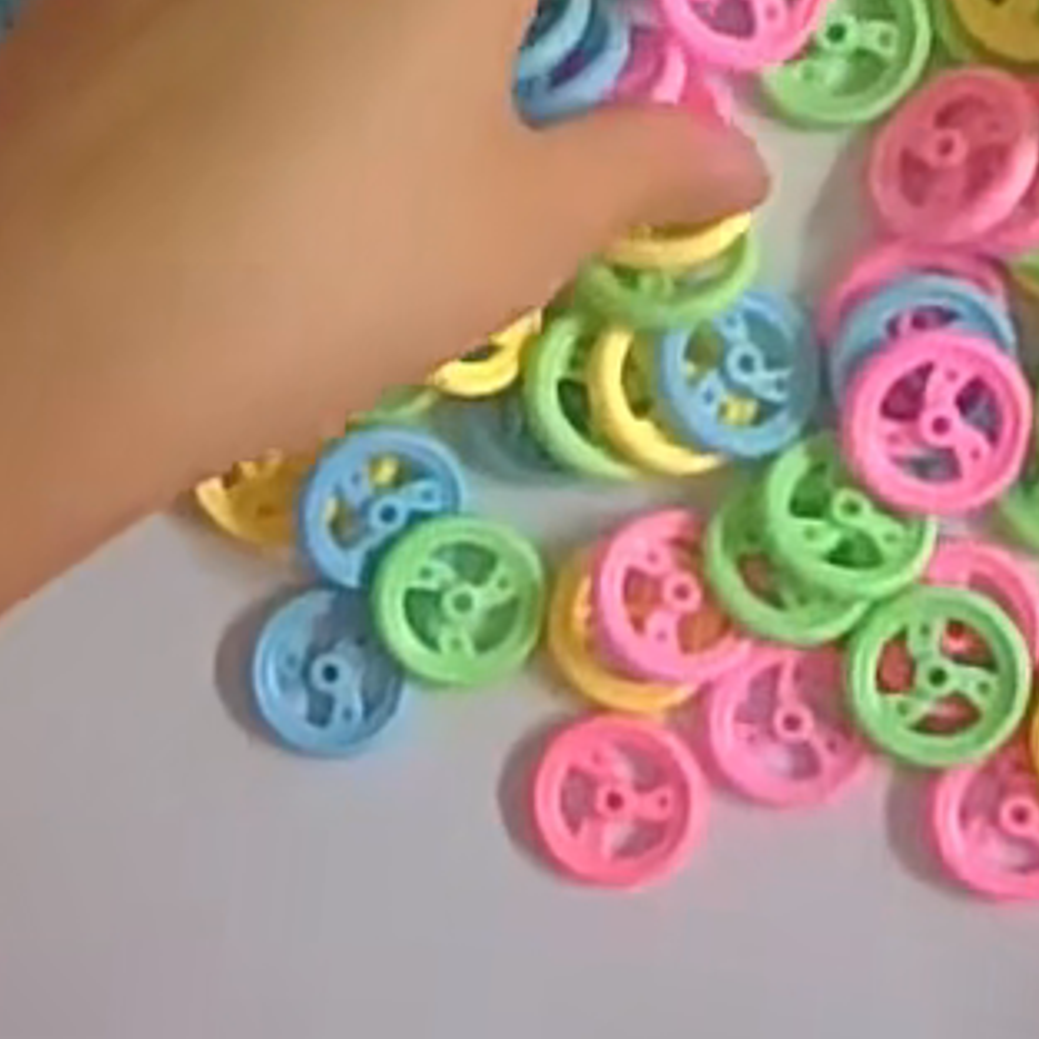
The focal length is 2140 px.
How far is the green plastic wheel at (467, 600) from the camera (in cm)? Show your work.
Edges: (368, 600), (547, 600)
Actual span: about 3.0 cm
Span in the image = 547 - 368 = 179 px
Distance = focal length * actual span / span in the image = 2140 * 3.0 / 179 = 35.9 cm
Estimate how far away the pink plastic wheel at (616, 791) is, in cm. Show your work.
Edges: (525, 801), (707, 801)
Actual span: about 3.1 cm
Span in the image = 707 - 525 = 182 px
Distance = focal length * actual span / span in the image = 2140 * 3.1 / 182 = 36.5 cm
